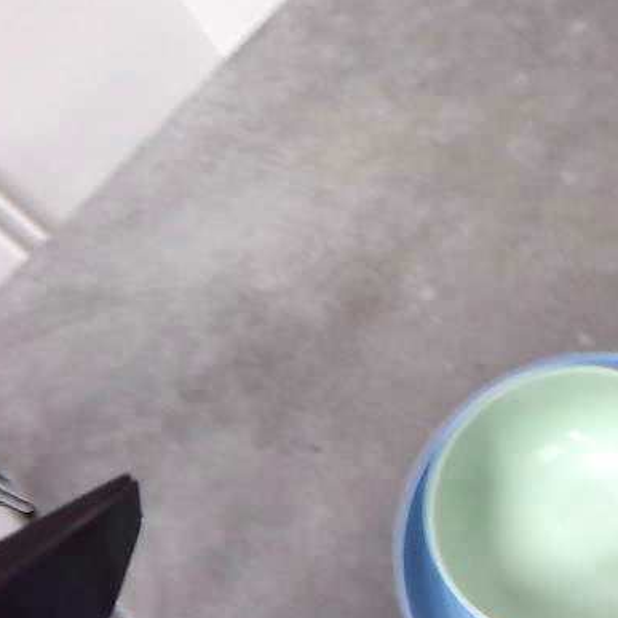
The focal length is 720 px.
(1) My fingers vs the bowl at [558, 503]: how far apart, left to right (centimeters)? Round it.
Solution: 8 cm to the right.
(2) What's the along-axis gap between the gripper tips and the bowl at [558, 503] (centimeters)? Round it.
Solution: 22 cm.
